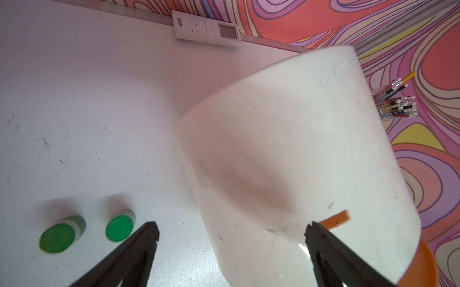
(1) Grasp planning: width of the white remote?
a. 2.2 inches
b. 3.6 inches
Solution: a
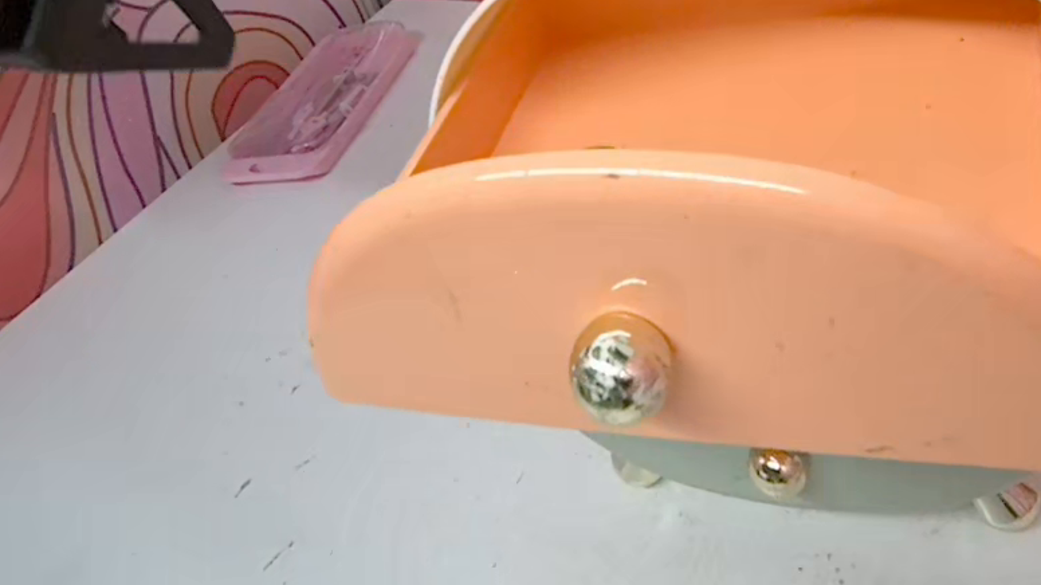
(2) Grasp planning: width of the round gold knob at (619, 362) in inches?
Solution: 0.8 inches
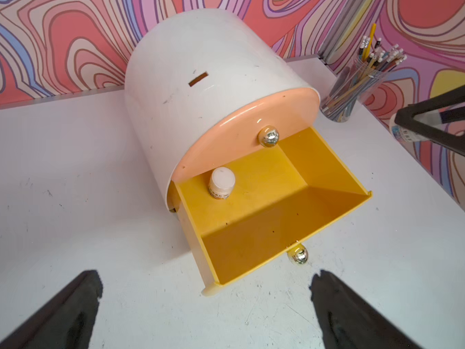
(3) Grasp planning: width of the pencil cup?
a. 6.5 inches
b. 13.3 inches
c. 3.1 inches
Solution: c
